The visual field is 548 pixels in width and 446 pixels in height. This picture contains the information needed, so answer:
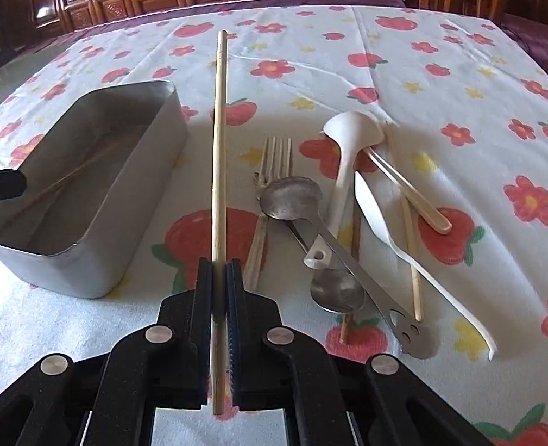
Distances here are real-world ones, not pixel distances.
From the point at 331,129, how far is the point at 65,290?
0.242 m

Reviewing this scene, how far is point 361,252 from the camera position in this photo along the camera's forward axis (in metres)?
0.215

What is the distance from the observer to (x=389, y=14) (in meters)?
0.521

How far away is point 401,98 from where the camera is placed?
1.072 feet

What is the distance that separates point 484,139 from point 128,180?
0.320 meters

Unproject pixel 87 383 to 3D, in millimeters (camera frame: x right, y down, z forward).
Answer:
(-43, 41, 66)

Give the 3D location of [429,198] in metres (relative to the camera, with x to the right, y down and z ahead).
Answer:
(0.121, -0.016, 0.238)

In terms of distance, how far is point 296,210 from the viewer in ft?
0.785

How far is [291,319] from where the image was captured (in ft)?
0.626

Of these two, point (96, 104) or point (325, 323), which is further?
point (96, 104)

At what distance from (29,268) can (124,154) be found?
16.2 cm

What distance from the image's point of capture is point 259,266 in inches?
8.43

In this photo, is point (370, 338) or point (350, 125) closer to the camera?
point (370, 338)

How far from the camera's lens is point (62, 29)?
125.9 cm

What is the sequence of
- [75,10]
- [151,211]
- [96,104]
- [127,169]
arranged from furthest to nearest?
[75,10]
[96,104]
[151,211]
[127,169]

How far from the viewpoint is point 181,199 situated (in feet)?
0.855

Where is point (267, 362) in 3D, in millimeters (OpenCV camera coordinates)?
(-1, 35, 79)

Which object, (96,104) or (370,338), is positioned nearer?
(370,338)

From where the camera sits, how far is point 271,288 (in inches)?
8.08

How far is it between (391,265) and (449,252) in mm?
45

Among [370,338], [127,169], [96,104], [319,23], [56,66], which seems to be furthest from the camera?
[56,66]

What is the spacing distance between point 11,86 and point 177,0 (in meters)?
0.877

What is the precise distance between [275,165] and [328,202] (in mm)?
60
